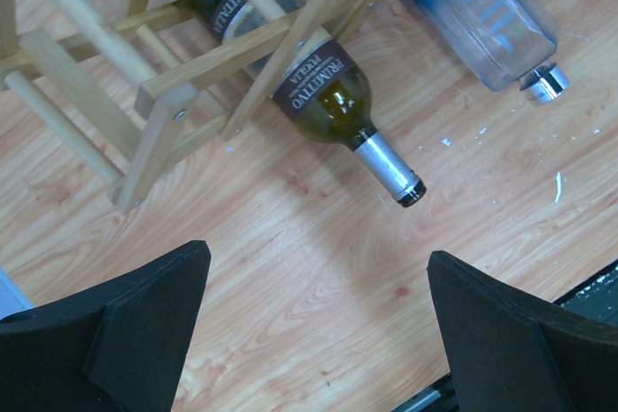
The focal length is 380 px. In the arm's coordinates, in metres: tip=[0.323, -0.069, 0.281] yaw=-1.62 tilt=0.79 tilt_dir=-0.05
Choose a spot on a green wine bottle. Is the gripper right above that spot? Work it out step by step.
Green wine bottle: pixel (321, 94)
Going straight down, the gripper lands at: (320, 200)
Error right in the picture ~ 0.001 m
Error up in the picture ~ 0.090 m
Picture right, in the arm's axes = (cos(yaw), sin(yaw)) = (cos(-1.62), sin(-1.62)) = (-0.049, -0.999)
Picture up, in the arm's axes = (-sin(yaw), cos(yaw)) = (0.999, -0.049)
Move = error right * picture right + error up * picture up = 0.001 * (-0.049, -0.999) + 0.090 * (0.999, -0.049) = (0.090, -0.005) m
New position = tip + move = (0.323, -0.069) + (0.090, -0.005) = (0.413, -0.074) m
Distance to move = sqrt(0.090**2 + (-0.005)**2) = 0.090 m
Lined up (within 0.02 m)? 0.090 >= 0.02, so no
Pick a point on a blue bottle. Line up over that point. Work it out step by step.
Blue bottle: pixel (495, 24)
Going straight down, the gripper lands at: (320, 200)
Error right in the picture ~ 0.142 m
Error up in the picture ~ 0.154 m
Picture right, in the arm's axes = (cos(yaw), sin(yaw)) = (cos(-1.62), sin(-1.62)) = (-0.049, -0.999)
Picture up, in the arm's axes = (-sin(yaw), cos(yaw)) = (0.999, -0.049)
Move = error right * picture right + error up * picture up = 0.142 * (-0.049, -0.999) + 0.154 * (0.999, -0.049) = (0.147, -0.149) m
New position = tip + move = (0.323, -0.069) + (0.147, -0.149) = (0.470, -0.218) m
Distance to move = sqrt(0.147**2 + (-0.149)**2) = 0.209 m
Lined up already (within 0.02 m)? 0.209 >= 0.02, so no
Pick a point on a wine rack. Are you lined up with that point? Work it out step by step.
Wine rack: pixel (22, 56)
Going straight down, the gripper lands at: (320, 200)
Error right in the picture ~ -0.188 m
Error up in the picture ~ 0.101 m
Picture right, in the arm's axes = (cos(yaw), sin(yaw)) = (cos(-1.62), sin(-1.62)) = (-0.049, -0.999)
Picture up, in the arm's axes = (-sin(yaw), cos(yaw)) = (0.999, -0.049)
Move = error right * picture right + error up * picture up = -0.188 * (-0.049, -0.999) + 0.101 * (0.999, -0.049) = (0.110, 0.183) m
New position = tip + move = (0.323, -0.069) + (0.110, 0.183) = (0.433, 0.114) m
Distance to move = sqrt(0.110**2 + 0.183**2) = 0.214 m
Lined up (within 0.02 m)? 0.214 >= 0.02, so no
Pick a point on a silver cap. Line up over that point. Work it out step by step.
Silver cap: pixel (544, 83)
Going straight down, the gripper lands at: (320, 200)
Error right in the picture ~ 0.192 m
Error up in the picture ~ 0.110 m
Picture right, in the arm's axes = (cos(yaw), sin(yaw)) = (cos(-1.62), sin(-1.62)) = (-0.049, -0.999)
Picture up, in the arm's axes = (-sin(yaw), cos(yaw)) = (0.999, -0.049)
Move = error right * picture right + error up * picture up = 0.192 * (-0.049, -0.999) + 0.110 * (0.999, -0.049) = (0.100, -0.197) m
New position = tip + move = (0.323, -0.069) + (0.100, -0.197) = (0.423, -0.266) m
Distance to move = sqrt(0.100**2 + (-0.197)**2) = 0.221 m
Lined up already (within 0.02 m)? 0.221 >= 0.02, so no
